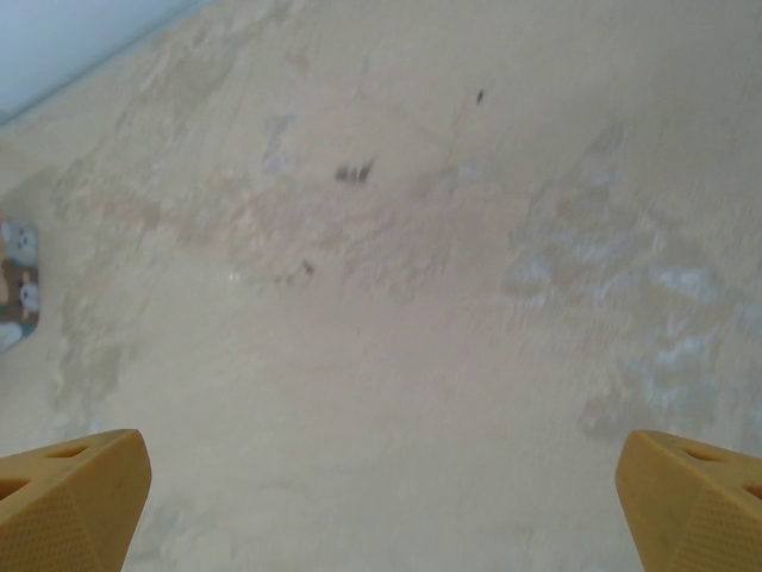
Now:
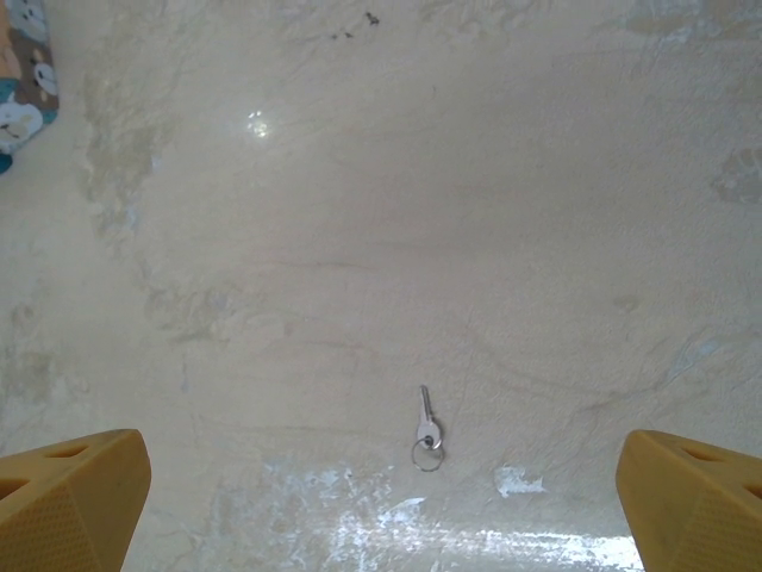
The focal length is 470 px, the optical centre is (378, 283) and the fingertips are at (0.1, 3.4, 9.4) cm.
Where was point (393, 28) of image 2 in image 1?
[324, 276]
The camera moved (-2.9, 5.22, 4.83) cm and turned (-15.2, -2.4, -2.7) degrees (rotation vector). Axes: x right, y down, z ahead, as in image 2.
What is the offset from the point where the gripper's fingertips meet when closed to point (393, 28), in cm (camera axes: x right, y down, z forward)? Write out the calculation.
Same point in image 1: (324, 276)
Lens distortion: small
Without the rotation = (324, 276) rotated by (15.2, 2.4, 2.7) degrees = (346, 146)
Shift in y = 146 − 28 = 118 px
Pixels from centre = 146 − 283 = -137 px
Depth = (focal length × move down − pixels from centre × move ahead) / shift = (470 × 5.22 − (-137) × 4.83) / 118 = (2453.4 − (-661.71)) / 118 = 3115.11 / 118 = 26.4 cm
Right of the camera = (x − centre x) × depth / focal length = (393 − 378) × 26.4 / 470 = 0.8 cm
Down from the camera = (y − centre y) × depth / focal length = (28 − 283) × 26.4 / 470 = -14.3 cm
From the fingertips = (right, down, depth) − fingertips = (0.8, -14.3, 26.4) − (0.1, 3.4, 9.4) = (0.7, -17.7, 17.0) cm
Between the fingers? no
